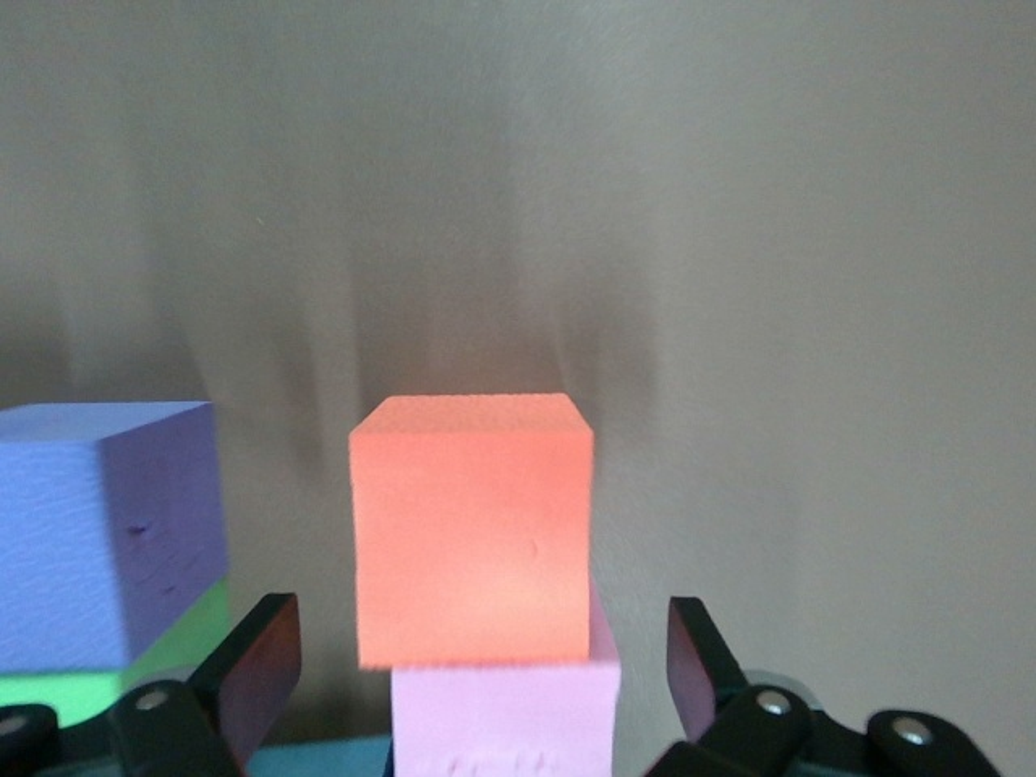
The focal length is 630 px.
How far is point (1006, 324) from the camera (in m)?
0.214
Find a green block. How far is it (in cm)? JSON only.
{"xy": [76, 695], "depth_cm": 15.7}
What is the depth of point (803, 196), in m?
0.205
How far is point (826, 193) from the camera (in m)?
0.205
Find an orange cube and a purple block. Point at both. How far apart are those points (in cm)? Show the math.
Orange cube: pixel (470, 484), depth ≈ 13.7 cm
Purple block: pixel (114, 546), depth ≈ 15.7 cm
Offset across the image ≈ 9.3 cm
Depth offset = 15.7 − 13.7 = 2.0 cm
Total distance = √(offset across the image² + depth offset²) = √(9.3² + 2.0²) = 9.5 cm
